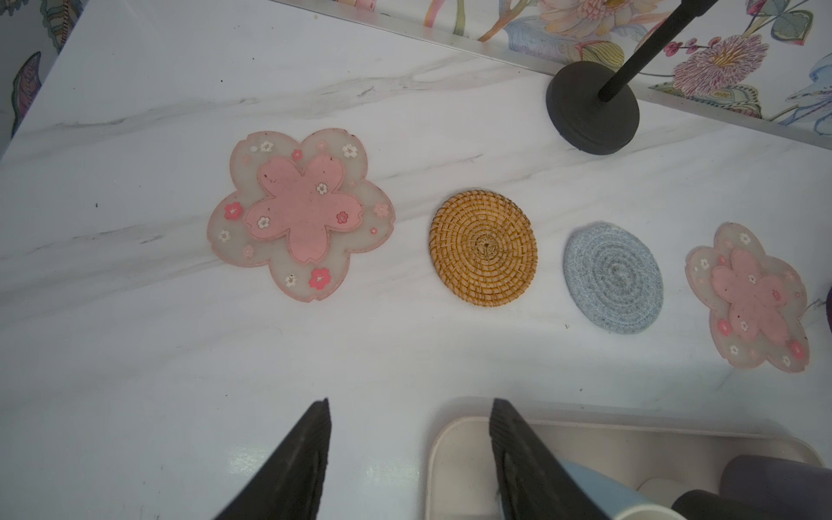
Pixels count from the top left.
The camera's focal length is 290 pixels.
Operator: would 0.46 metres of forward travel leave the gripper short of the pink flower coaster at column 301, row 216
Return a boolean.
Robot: False
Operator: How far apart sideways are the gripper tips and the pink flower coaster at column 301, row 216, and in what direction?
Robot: Left: 94 millimetres
